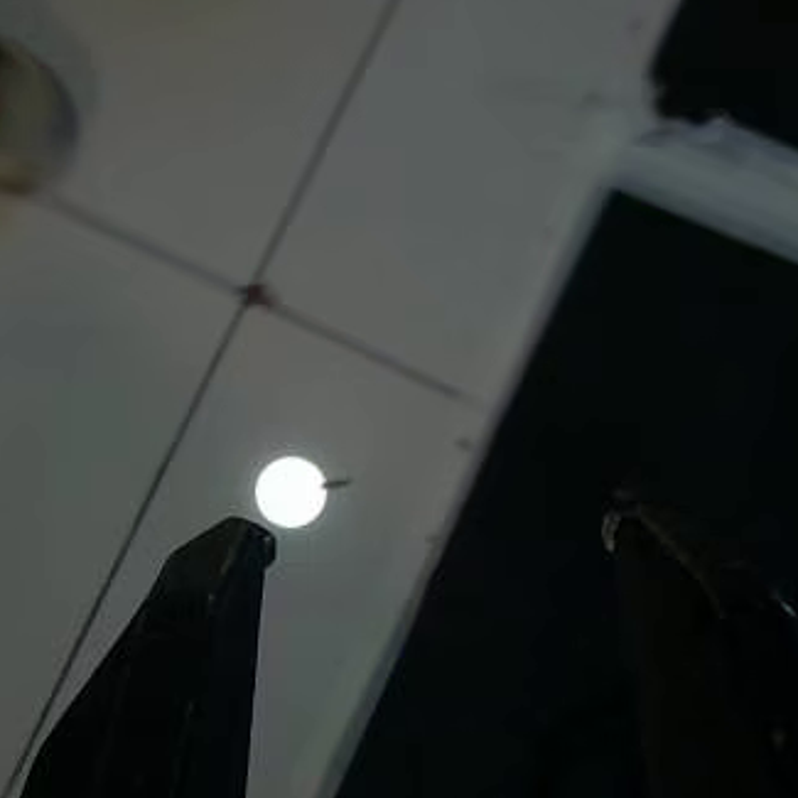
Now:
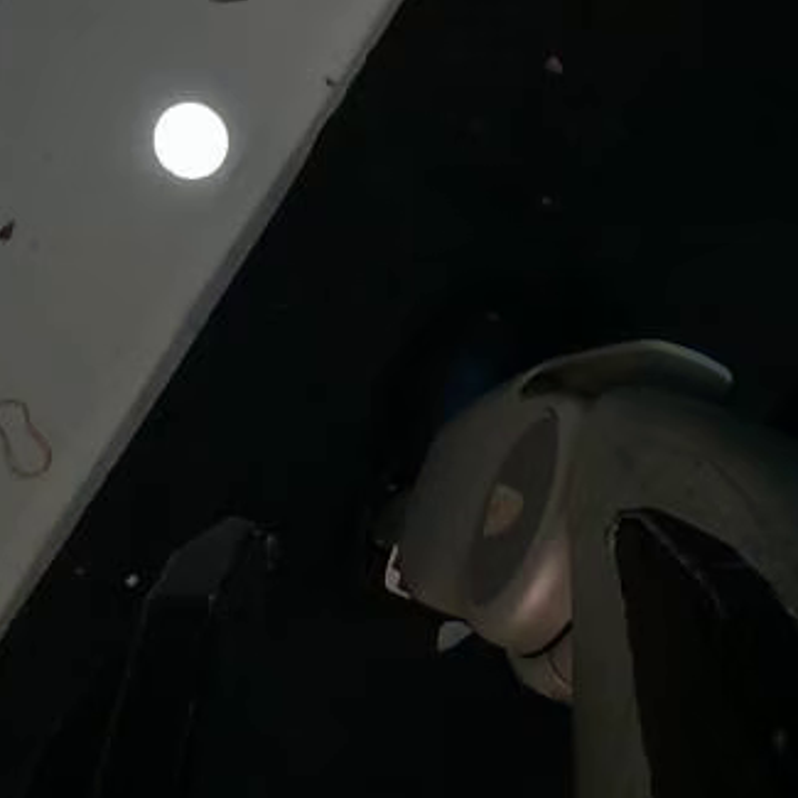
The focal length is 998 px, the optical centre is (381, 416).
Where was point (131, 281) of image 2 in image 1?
[280, 735]
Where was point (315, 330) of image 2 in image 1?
[451, 757]
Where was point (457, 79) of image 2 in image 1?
[540, 519]
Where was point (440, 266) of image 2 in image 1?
[555, 682]
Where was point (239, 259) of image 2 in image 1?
[373, 702]
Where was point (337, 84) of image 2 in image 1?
[437, 539]
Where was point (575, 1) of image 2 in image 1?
[628, 438]
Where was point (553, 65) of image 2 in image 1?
[620, 493]
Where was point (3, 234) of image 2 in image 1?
hidden
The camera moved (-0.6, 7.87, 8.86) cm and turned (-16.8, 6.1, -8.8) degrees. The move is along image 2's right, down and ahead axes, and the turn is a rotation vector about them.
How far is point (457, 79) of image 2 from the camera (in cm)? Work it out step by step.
Same point in image 1: (540, 519)
Lens distortion: small
Corrected for the turn = (540, 519) rotated by (16.8, -6.1, 8.8) degrees = (438, 240)
Parallax in y = 240 - 79 = 161 px
Pixels from centre = 240 - 416 = -176 px
Depth = (focal length * move down - pixels from centre * move ahead) / parallax = (998 * 7.87 - (-176) * 8.86) / 161 = (7854.26 - (-1559.36)) / 161 = 9413.62 / 161 = 58.5 cm
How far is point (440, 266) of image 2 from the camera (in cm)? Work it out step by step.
Same point in image 1: (555, 682)
Lens distortion: small
Corrected for the turn = (555, 682) rotated by (16.8, -6.1, 8.8) degrees = (424, 397)
Parallax in y = 397 - 266 = 131 px
Pixels from centre = 397 - 416 = -19 px
Depth = (focal length * move down - pixels from centre * move ahead) / parallax = (998 * 7.87 - (-19) * 8.86) / 131 = (7854.26 - (-168.34)) / 131 = 8022.6 / 131 = 61.2 cm
